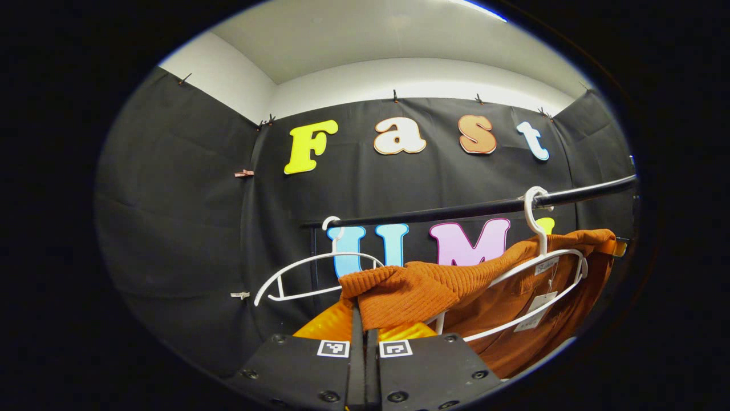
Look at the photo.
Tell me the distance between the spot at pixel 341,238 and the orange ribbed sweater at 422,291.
Approx. 63.7 cm
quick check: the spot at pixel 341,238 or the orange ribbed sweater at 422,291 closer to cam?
The orange ribbed sweater at 422,291
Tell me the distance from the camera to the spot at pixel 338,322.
Approx. 8.9 cm
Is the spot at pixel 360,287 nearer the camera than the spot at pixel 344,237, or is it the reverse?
The spot at pixel 360,287
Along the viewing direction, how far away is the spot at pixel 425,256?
Approx. 65.0 cm
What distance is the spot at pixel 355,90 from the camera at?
Approx. 142.8 cm
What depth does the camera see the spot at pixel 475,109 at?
Approx. 71.4 cm
